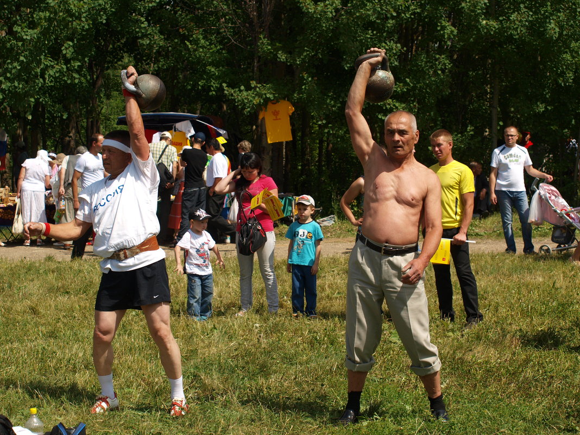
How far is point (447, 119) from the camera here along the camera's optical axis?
19.3 m

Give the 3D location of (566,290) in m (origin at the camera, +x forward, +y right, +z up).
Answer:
(8.24, 3.52, -0.93)

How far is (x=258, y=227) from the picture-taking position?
287 inches

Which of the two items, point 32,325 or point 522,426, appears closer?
point 522,426

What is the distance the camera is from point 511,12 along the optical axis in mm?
16594

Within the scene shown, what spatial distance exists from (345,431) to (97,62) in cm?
2116

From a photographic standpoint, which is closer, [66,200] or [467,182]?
[467,182]

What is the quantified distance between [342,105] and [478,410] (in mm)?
12750

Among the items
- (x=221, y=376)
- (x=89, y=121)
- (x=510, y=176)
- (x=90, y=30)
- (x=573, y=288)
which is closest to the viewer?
(x=221, y=376)

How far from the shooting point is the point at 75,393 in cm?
516

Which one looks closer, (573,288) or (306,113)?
(573,288)

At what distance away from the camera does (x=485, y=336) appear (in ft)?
21.1

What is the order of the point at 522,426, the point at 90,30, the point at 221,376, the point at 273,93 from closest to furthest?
1. the point at 522,426
2. the point at 221,376
3. the point at 273,93
4. the point at 90,30

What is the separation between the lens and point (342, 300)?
322 inches

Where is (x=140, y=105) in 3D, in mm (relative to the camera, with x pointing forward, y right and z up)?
(4578, -1059, 795)

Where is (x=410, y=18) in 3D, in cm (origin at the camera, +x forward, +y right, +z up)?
(1588, 296, 489)

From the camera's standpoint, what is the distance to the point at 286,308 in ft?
25.9

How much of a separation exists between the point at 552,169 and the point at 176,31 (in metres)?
12.2

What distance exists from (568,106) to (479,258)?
991 centimetres

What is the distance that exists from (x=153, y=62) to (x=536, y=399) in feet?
58.5

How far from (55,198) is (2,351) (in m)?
7.45

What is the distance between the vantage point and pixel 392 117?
4414 mm

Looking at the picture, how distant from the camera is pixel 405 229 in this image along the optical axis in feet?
14.3
